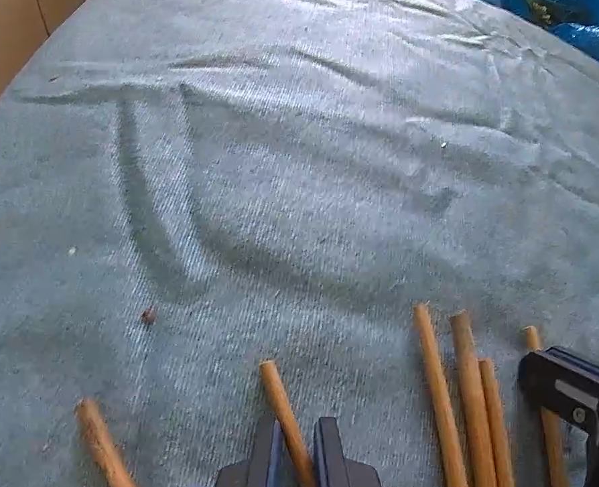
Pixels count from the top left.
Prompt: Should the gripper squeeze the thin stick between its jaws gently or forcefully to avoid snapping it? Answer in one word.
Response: Gently

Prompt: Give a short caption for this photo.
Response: Gripper among wooden sticks on creased fabric

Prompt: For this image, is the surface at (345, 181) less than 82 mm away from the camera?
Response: no

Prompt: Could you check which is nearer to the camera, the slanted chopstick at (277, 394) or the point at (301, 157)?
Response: Going with the slanted chopstick.

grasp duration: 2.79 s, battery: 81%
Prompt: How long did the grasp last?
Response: The grasp lasted 2.79 s.

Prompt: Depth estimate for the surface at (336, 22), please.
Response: Approximately 238 mm.

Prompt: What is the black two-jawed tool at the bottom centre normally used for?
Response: Gripping and holding objects

